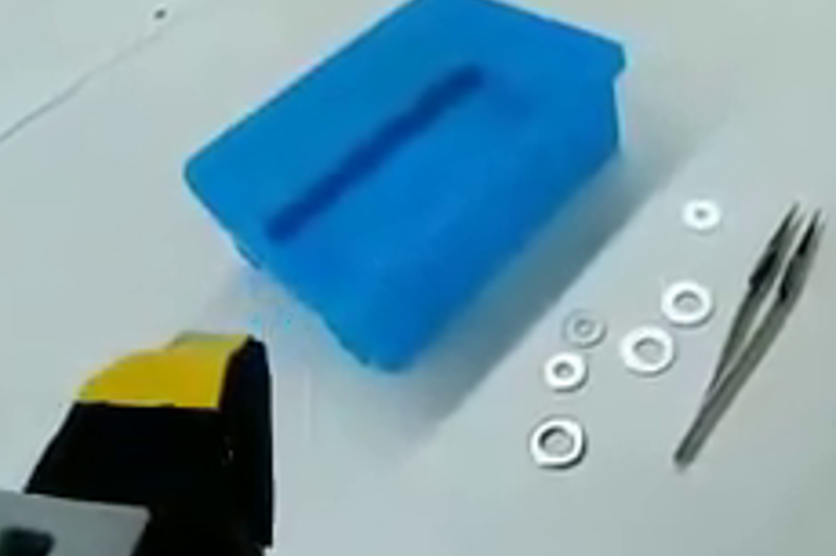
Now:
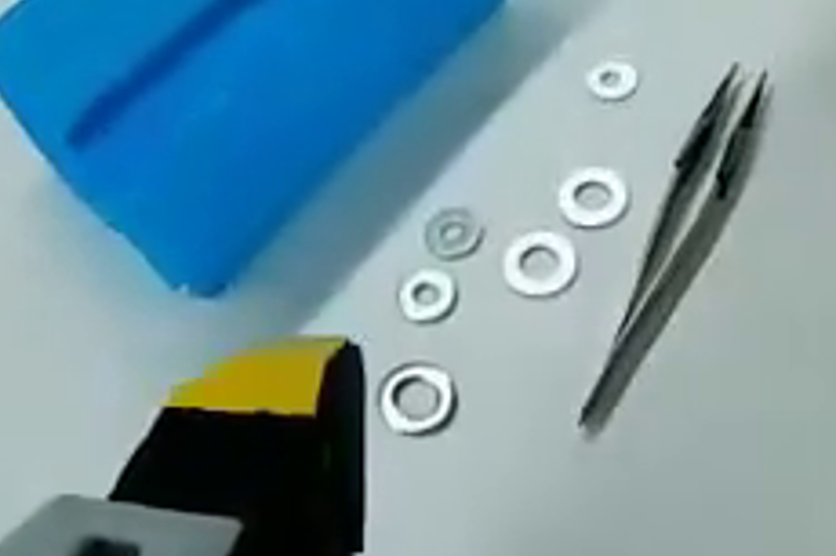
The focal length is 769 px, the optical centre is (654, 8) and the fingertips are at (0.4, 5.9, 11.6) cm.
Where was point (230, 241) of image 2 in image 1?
[411, 329]
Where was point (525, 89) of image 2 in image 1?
[635, 220]
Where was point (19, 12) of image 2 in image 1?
[221, 144]
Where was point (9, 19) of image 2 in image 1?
[212, 149]
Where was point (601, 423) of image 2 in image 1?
[690, 460]
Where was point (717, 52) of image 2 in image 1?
[784, 192]
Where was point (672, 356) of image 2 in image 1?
[743, 415]
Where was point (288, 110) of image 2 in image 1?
[465, 240]
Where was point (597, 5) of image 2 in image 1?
[692, 152]
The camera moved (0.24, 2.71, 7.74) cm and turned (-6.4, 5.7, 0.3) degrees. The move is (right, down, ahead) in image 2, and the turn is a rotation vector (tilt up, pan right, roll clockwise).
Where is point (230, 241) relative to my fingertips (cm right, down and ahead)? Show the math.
In image 1: (411, 329)
Lens distortion: too large to triangulate
Depth: about 17.9 cm
Right of the camera: about -11.5 cm
Down from the camera: about 6.3 cm
From the fingertips = (right, down, depth) - fingertips = (-11.5, 6.3, 17.9) - (0.4, 5.9, 11.6) = (-11.9, 0.4, 6.3) cm
Is that point where the fingertips would close? no
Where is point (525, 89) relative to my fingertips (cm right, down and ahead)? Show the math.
In image 1: (635, 220)
Lens distortion: too large to triangulate
Depth: about 24.1 cm
Right of the camera = (x - centre x) * depth / focal length = (525 - 654) * 24.1 / 769 = -4.0 cm
Down from the camera = (y - centre y) * depth / focal length = (89 - 8) * 24.1 / 769 = 2.5 cm
From the fingertips = (right, down, depth) - fingertips = (-4.0, 2.5, 24.1) - (0.4, 5.9, 11.6) = (-4.4, -3.4, 12.5) cm
Is that point where the fingertips would close? no
